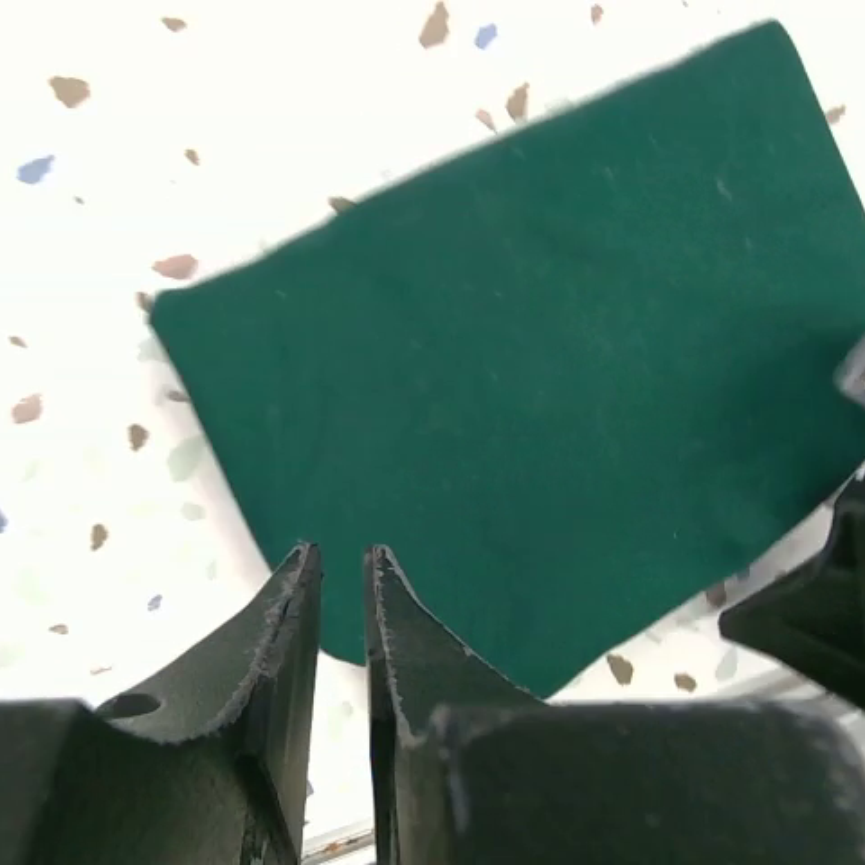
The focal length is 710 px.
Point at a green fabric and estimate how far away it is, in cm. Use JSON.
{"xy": [541, 370], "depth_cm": 31.6}
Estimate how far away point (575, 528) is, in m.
0.323
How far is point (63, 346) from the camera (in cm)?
31.3
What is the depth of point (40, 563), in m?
0.315
